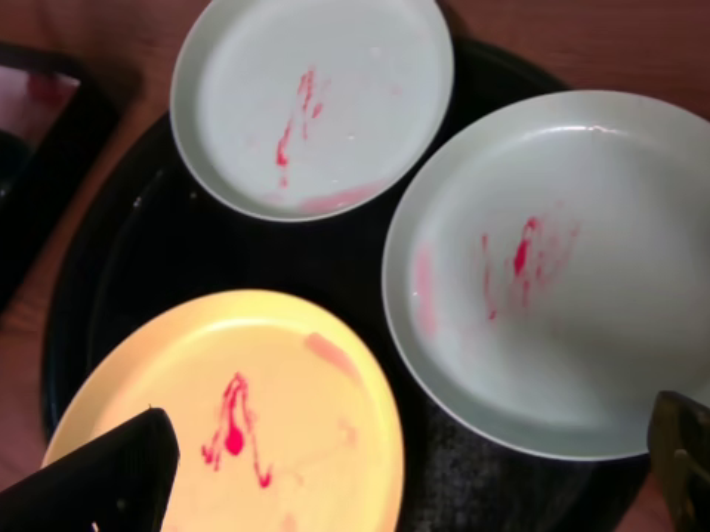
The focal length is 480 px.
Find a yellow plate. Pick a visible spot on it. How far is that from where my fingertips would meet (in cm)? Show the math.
Where the fingertips would meet: at (397, 440), depth: about 9.5 cm
Yellow plate: at (256, 368), depth: about 26.6 cm
Forward = object depth - fingertip depth = 26.6 - 9.5 = 17.1 cm
Right of the fingertips: about -7.8 cm
Down from the fingertips: about 2.3 cm
Straight-line distance = sqrt(forward^2 + right^2 + down^2) = sqrt(17.1^2 + (-7.8)^2 + 2.3^2) = 18.9 cm
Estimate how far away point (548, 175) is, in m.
0.262
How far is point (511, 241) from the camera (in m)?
0.259
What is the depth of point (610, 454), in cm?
20.1
